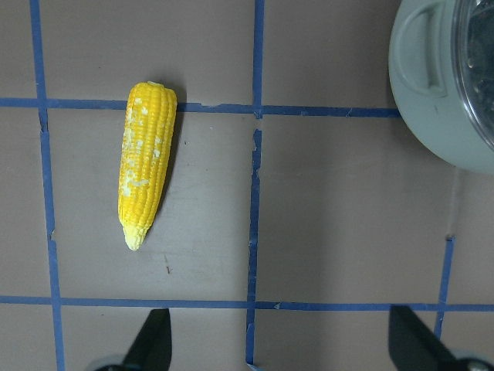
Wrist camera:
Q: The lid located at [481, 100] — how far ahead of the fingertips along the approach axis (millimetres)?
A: About 139 mm.
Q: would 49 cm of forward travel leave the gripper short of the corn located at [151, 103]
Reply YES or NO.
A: NO.
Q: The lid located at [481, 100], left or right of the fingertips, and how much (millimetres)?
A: 172 mm to the right.
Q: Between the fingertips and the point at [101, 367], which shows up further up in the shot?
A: The fingertips.
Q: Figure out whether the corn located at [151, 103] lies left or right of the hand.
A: Left.
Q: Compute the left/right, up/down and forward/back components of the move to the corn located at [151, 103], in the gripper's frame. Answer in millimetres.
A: 109 mm to the left / 116 mm up / 203 mm forward.
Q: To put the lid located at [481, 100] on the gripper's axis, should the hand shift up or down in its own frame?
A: Up.
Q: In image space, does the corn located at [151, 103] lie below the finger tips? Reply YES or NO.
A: NO.
